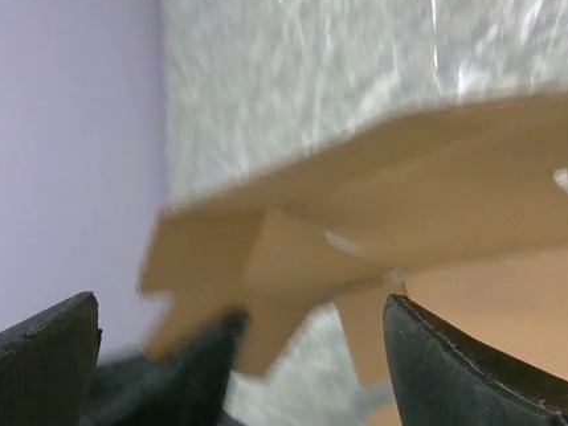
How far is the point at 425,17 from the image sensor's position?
0.35m

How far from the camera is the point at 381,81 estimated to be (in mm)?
382

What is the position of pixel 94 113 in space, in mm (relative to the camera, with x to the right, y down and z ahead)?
(-276, -145, 754)

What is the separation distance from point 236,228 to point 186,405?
13.1cm

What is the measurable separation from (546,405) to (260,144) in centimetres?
47.4

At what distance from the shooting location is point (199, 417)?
11.66 inches

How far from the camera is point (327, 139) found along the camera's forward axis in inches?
17.17

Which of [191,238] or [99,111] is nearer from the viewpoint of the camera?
[191,238]

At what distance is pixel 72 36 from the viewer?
74.8cm

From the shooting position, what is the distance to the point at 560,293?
23.8 cm

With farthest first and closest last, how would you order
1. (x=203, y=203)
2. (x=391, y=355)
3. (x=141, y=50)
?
(x=141, y=50) → (x=203, y=203) → (x=391, y=355)

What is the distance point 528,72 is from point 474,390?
0.25 m

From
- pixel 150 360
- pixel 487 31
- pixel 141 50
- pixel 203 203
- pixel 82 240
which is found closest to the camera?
pixel 203 203

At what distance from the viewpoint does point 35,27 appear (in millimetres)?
723

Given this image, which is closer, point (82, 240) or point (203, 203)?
point (203, 203)

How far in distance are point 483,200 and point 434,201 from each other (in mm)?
18

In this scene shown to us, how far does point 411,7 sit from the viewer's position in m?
0.36

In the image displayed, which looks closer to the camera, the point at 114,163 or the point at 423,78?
the point at 423,78

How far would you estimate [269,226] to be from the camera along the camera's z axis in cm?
23.1

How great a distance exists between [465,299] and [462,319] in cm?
1.1

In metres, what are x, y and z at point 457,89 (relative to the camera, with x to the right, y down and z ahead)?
(0.105, -0.075, 0.325)

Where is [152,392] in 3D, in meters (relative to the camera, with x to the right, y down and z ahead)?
(-0.072, 0.099, 0.279)

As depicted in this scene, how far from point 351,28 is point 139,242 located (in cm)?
48.6
